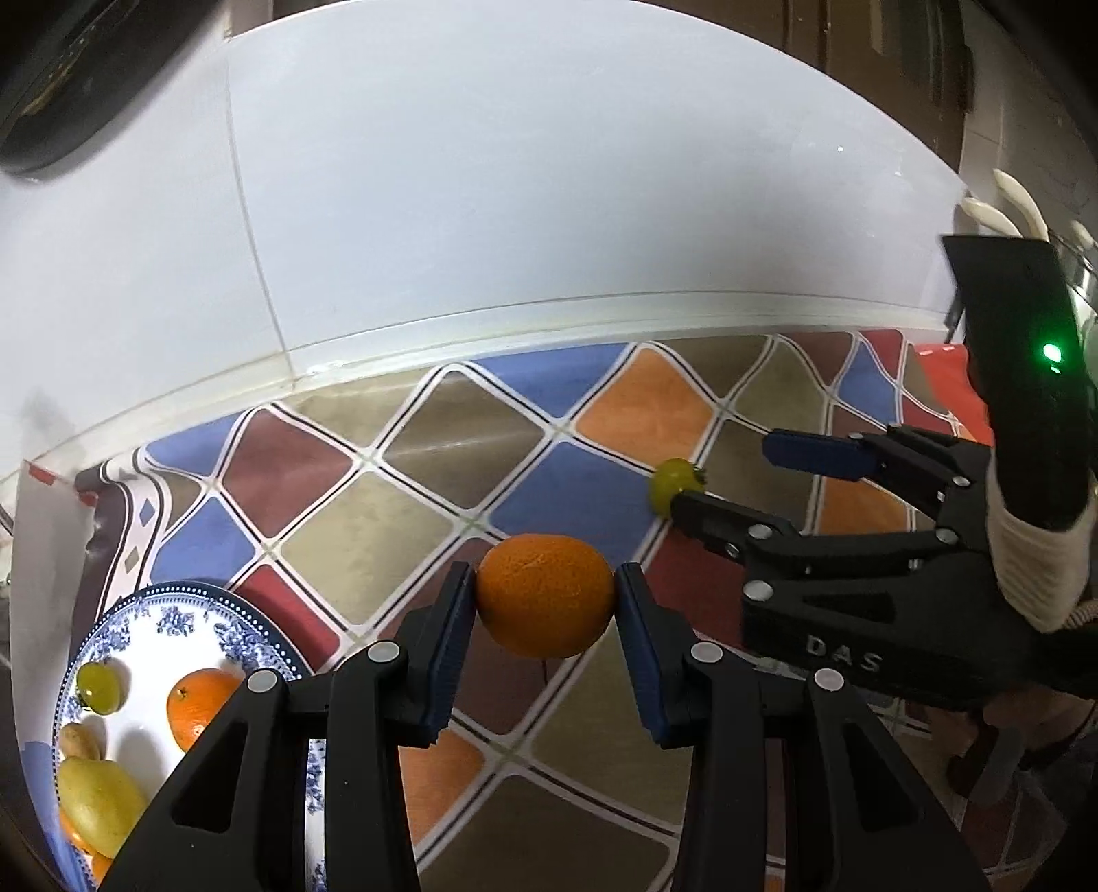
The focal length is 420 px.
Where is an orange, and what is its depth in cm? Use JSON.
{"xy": [543, 589], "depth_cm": 10.1}
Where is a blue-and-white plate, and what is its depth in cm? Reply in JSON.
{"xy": [241, 642], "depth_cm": 13.0}
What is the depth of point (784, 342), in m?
0.246
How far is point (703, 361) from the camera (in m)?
0.235
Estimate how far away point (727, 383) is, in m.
0.243
